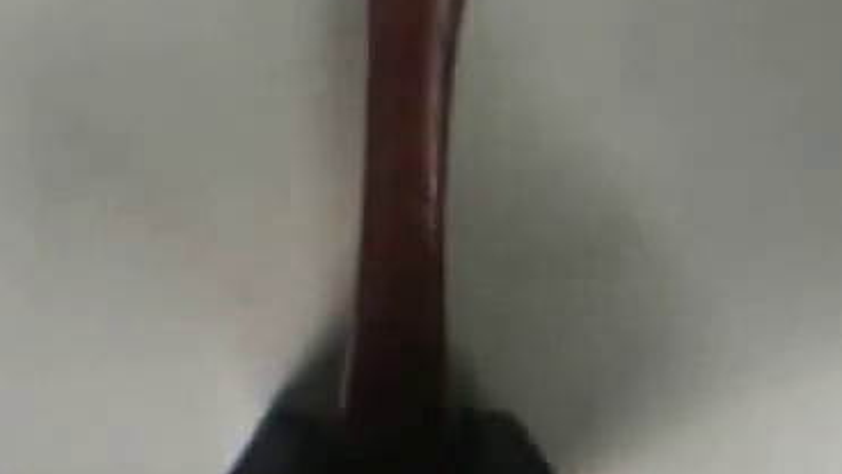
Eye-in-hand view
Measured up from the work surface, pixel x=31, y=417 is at 0 mm.
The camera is 108 mm above the work surface.
